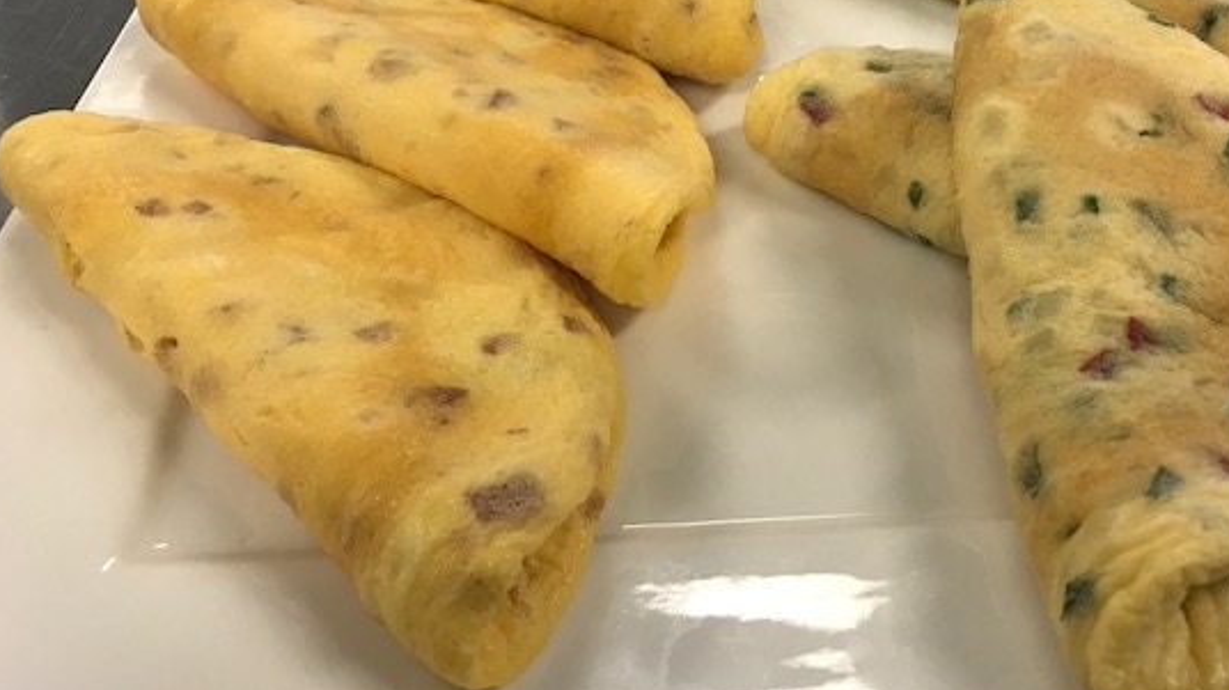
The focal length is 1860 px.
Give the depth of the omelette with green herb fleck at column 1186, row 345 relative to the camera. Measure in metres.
0.304 m
